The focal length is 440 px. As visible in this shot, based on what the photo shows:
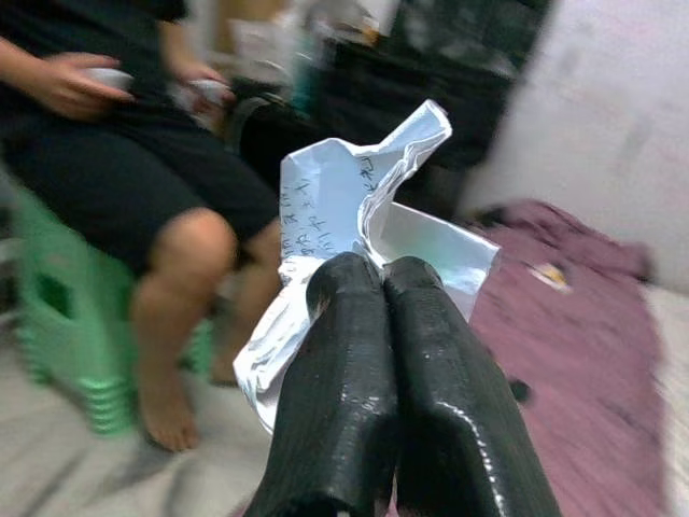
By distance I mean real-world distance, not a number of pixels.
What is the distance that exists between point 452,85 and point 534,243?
18.23 inches

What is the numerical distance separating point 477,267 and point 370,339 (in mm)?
73

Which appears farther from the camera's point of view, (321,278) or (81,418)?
(81,418)

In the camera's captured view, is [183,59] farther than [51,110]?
Yes

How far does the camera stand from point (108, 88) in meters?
0.738

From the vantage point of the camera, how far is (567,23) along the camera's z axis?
1084mm

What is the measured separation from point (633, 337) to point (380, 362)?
96.6 centimetres

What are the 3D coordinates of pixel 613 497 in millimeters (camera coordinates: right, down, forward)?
(317, 285, 515)

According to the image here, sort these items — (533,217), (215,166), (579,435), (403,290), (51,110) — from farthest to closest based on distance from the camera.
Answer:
(533,217) → (215,166) → (51,110) → (579,435) → (403,290)

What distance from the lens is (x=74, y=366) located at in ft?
3.118

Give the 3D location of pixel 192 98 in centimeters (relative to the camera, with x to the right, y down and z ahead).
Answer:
(-32.4, -33.3, 92.9)

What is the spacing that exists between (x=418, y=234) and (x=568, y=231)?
117.6 cm

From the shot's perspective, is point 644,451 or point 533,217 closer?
point 644,451

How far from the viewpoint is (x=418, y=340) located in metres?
0.065

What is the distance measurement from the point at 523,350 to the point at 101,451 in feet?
2.957

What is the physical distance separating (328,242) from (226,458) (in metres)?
0.998

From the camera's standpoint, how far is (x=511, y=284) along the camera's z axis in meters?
0.940

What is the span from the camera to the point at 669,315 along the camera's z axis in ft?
3.297

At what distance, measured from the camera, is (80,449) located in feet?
3.113

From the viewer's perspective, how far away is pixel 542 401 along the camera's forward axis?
2.133 ft

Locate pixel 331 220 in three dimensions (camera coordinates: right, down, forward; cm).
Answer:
(-0.4, -1.0, 12.9)

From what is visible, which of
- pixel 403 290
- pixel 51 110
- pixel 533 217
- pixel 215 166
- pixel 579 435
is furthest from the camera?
pixel 533 217

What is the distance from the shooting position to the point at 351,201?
12.6 cm
